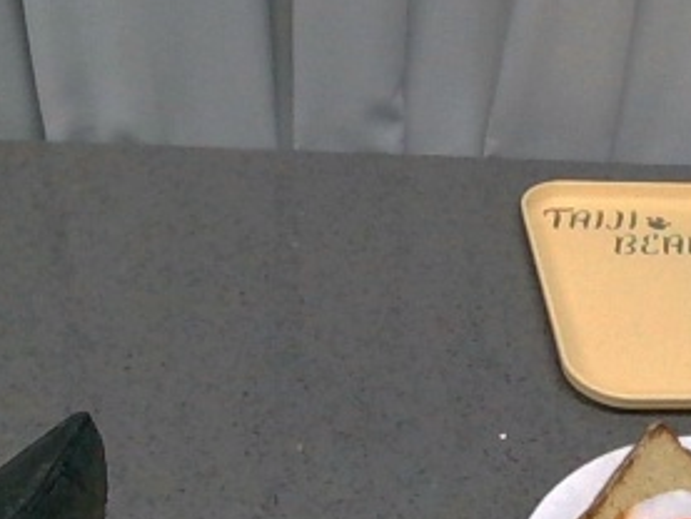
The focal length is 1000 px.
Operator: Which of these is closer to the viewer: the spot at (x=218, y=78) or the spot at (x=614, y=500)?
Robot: The closer one is the spot at (x=614, y=500).
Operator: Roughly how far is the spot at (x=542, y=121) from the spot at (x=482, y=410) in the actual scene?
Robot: 28.5cm or so.
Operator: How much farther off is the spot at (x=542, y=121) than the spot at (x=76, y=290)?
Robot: Estimated 12.2cm.
